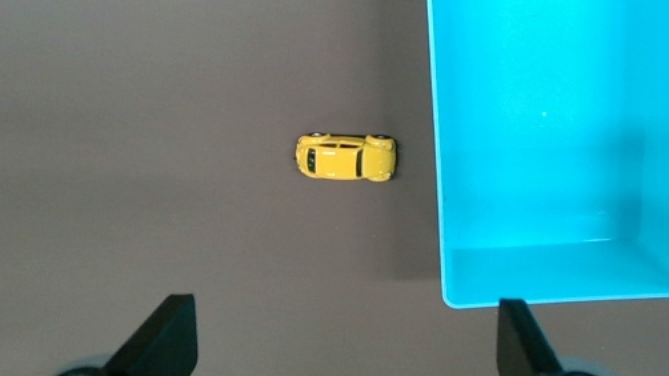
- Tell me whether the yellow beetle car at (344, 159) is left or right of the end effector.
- left
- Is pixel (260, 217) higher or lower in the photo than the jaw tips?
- higher
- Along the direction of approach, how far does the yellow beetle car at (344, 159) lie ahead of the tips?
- 36.9 centimeters
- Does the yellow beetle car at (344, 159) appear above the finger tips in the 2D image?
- yes
